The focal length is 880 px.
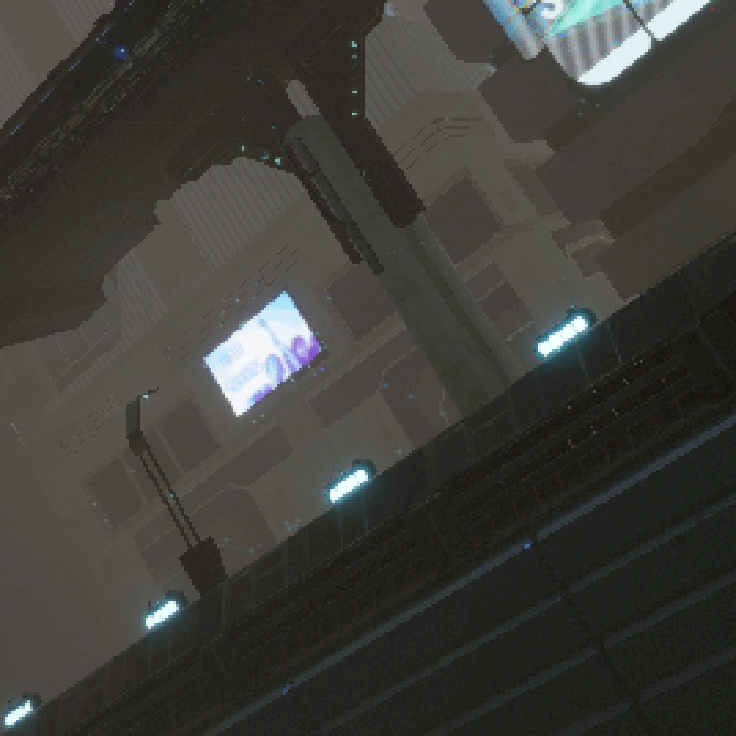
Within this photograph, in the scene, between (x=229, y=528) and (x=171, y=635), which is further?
(x=229, y=528)

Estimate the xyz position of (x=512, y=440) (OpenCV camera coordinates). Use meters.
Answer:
(2.50, 1.14, 15.26)

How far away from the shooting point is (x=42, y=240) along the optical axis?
902 inches

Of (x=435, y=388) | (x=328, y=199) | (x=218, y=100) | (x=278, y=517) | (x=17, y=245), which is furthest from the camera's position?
(x=278, y=517)

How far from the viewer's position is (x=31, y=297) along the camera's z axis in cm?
2579

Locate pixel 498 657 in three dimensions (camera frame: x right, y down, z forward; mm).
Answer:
(2296, 4569, 15701)

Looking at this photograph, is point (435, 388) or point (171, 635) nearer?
point (171, 635)

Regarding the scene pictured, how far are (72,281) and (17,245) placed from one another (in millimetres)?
4108

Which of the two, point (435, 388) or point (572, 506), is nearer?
point (572, 506)

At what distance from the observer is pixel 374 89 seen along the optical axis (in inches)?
1235

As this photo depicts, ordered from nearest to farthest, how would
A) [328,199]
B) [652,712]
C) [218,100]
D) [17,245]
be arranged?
1. [652,712]
2. [328,199]
3. [218,100]
4. [17,245]

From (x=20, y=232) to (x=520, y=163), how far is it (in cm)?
1889

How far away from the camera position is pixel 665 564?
13.6 m

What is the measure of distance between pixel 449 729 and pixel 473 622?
2.06m

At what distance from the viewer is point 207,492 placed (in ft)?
133

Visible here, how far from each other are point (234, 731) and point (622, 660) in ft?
26.9

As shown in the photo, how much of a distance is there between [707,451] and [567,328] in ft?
12.6

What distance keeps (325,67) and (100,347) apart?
2660 centimetres

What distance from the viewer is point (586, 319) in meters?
15.6

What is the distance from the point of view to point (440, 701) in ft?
54.3

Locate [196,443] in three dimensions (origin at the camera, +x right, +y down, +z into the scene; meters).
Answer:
(-6.69, 2.63, 40.32)

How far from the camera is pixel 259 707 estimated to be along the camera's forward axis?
18.9 meters

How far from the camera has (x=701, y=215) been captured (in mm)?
21952
